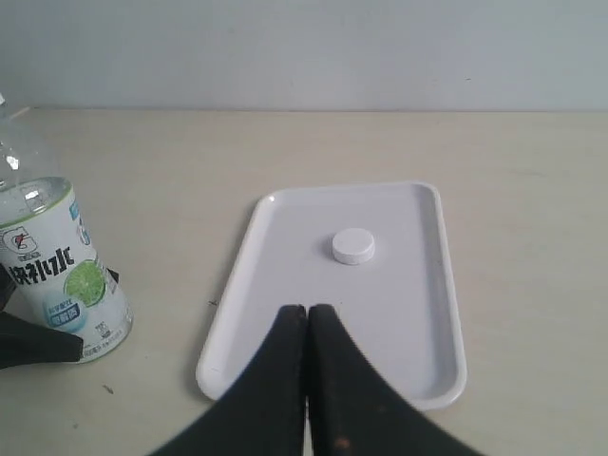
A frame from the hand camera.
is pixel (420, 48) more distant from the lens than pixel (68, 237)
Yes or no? Yes
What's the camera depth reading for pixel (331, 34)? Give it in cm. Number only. 62.8
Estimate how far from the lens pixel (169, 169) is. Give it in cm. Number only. 64.5
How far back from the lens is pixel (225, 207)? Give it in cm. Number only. 54.9
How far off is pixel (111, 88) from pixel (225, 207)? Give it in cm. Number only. 42.9
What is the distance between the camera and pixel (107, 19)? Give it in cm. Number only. 73.6
